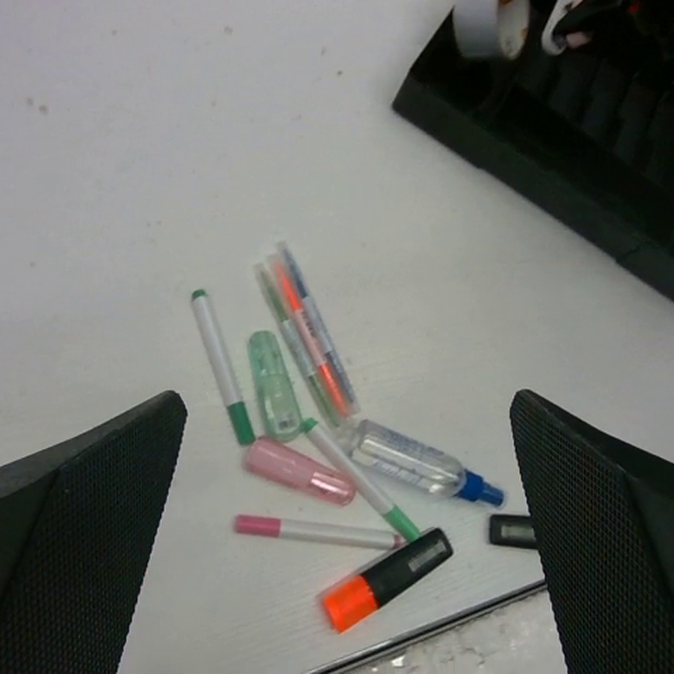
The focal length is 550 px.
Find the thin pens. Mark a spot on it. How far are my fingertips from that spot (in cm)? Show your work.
Where the fingertips would meet: pixel (340, 432), depth ≈ 14.8 cm
Thin pens: pixel (219, 369), depth ≈ 40.8 cm
Ahead = object depth - fingertip depth = 40.8 - 14.8 = 26.0 cm
Right of the fingertips ≈ -10.5 cm
Down from the fingertips ≈ -0.3 cm
Distance = sqrt(ahead^2 + right^2 + down^2) = sqrt(26.0^2 + (-10.5)^2 + (-0.3)^2) = 28.0 cm
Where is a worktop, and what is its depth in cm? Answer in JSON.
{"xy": [82, 169], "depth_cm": 42.3}
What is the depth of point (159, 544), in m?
0.368
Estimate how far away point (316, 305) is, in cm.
45.1
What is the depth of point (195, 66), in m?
0.480
